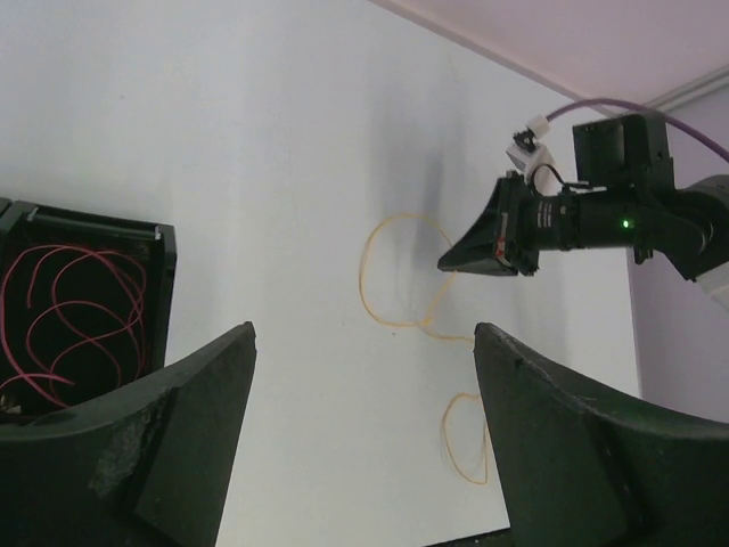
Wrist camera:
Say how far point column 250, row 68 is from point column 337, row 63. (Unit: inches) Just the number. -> 4.7
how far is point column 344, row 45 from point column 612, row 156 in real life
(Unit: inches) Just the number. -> 14.4
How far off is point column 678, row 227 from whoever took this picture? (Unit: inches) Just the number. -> 13.6
